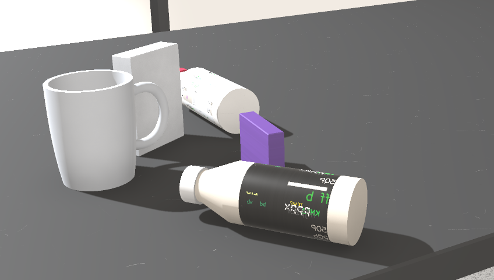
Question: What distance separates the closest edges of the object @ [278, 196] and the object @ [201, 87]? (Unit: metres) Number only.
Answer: 0.167

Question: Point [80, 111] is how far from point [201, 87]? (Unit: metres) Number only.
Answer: 0.211

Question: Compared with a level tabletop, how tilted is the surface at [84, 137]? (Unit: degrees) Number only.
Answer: 87

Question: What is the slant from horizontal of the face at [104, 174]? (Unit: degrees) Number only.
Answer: 83

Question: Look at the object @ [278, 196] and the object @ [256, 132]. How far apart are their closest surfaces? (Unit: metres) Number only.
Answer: 0.045

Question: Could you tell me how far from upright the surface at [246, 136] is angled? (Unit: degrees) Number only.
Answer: 0

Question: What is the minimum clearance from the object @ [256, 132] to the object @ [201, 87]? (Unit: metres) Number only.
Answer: 0.074

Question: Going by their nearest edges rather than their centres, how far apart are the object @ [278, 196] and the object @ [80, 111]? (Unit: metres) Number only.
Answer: 0.082

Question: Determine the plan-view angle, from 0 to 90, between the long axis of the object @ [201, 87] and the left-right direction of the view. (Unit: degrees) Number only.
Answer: 62

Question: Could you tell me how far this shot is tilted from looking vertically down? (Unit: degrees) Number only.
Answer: 70

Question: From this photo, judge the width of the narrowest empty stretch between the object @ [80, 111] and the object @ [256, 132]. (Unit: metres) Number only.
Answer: 0.069

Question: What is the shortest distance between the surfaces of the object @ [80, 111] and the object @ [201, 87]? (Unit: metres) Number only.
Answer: 0.073

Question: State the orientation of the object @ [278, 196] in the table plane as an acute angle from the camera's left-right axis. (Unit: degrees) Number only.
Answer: 26

